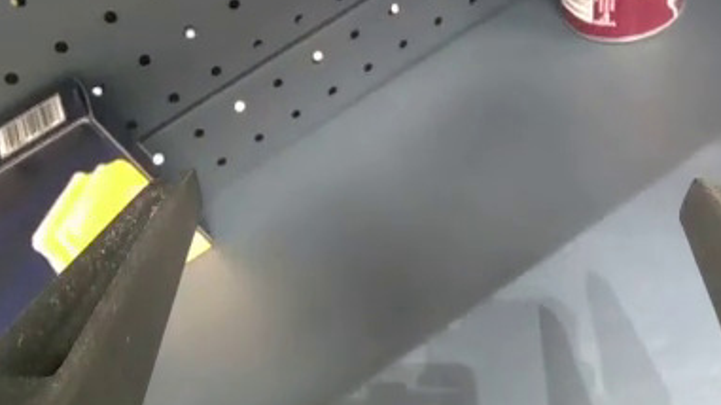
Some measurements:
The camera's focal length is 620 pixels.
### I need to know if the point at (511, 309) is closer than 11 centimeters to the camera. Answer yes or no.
no

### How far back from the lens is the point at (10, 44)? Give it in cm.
27.1 centimeters

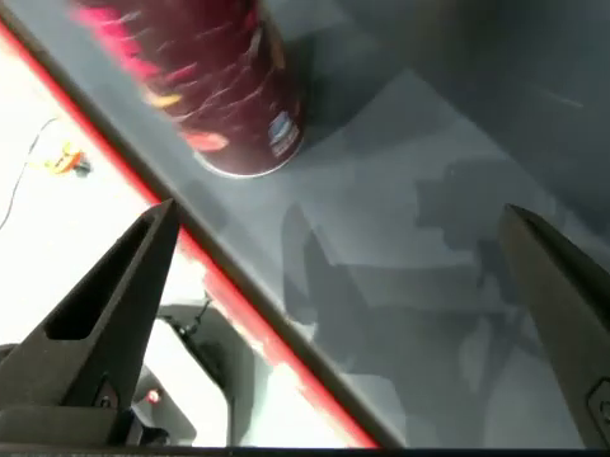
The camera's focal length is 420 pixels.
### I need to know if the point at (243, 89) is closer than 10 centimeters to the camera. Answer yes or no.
no

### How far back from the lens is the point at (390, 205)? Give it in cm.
22.9 centimeters

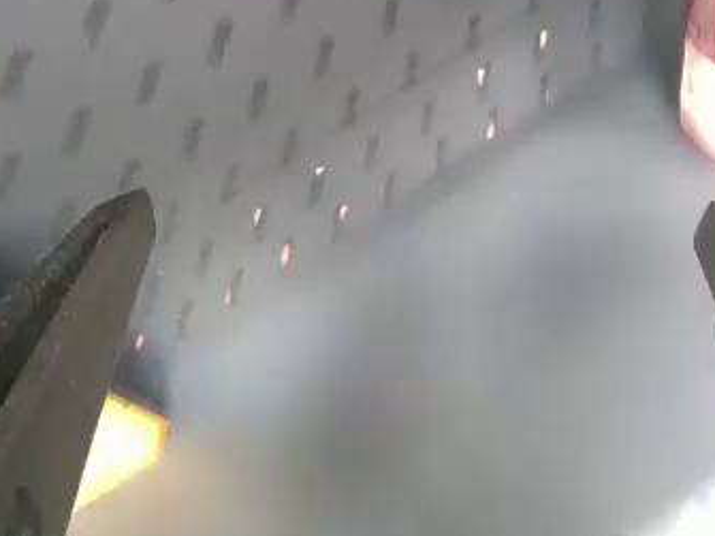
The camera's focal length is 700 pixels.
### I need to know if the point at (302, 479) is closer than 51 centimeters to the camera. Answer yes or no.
yes

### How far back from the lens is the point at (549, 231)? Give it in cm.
27.7 centimeters

